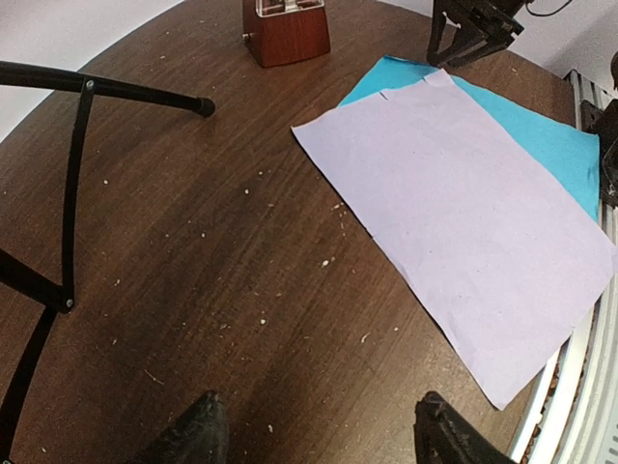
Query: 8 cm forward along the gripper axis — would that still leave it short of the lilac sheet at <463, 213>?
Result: yes
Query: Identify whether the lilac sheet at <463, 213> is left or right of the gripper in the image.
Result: right
